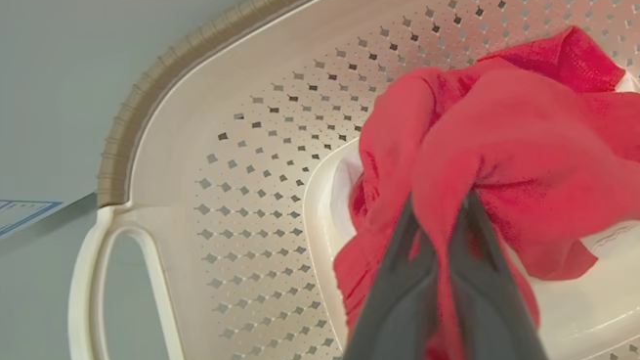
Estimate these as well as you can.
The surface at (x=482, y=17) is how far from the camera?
19.8 centimeters
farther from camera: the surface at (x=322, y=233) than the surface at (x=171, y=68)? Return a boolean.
true
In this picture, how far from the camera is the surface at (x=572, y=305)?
23.6 centimeters
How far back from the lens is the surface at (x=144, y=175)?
21.6 centimeters
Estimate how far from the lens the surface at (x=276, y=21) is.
19.8 centimeters
